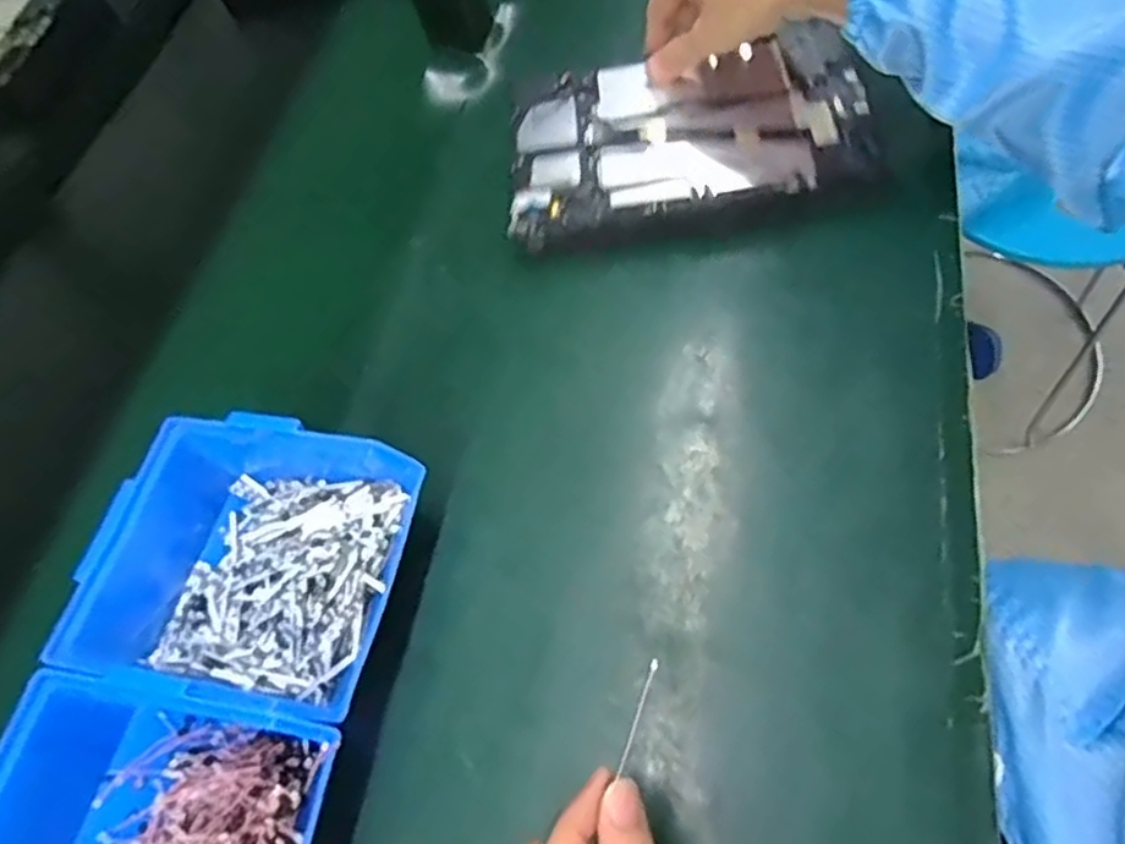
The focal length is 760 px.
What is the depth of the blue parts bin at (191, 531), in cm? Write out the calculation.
Opposite edges: (96, 533), (387, 606)
Real size: about 15.0 cm
Size in the image = sqrt((387 - 96)^2 + (606 - 533)^2) = 300 px
Distance = focal length * real size / size in the image = 760 * 15.0 / 300 = 38.0 cm
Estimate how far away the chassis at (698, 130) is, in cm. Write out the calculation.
Opposite edges: (512, 178), (869, 100)
Real size: about 24.8 cm
Size in the image = sqrt((869 - 512)^2 + (178 - 100)^2) = 365 px
Distance = focal length * real size / size in the image = 760 * 24.8 / 365 = 51.6 cm
